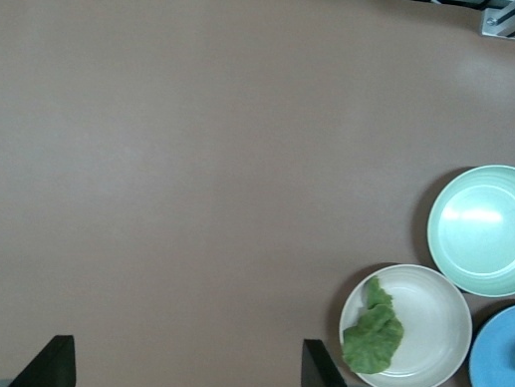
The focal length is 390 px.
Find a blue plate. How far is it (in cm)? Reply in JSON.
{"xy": [501, 369], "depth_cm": 58.6}
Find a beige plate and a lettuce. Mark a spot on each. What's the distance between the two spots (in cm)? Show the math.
Beige plate: at (436, 329), depth ~ 58.9 cm
Lettuce: at (374, 333), depth ~ 57.6 cm
Gap in the image plane ~ 10.3 cm
Depth gap = 58.9 - 57.6 = 1.3 cm
Distance = sqrt(gap in the image plane**2 + depth gap**2) = sqrt(10.3**2 + 1.3**2) = 10.4 cm
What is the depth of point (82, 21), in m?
0.594
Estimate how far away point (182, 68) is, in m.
0.594
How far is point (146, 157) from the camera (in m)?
0.598
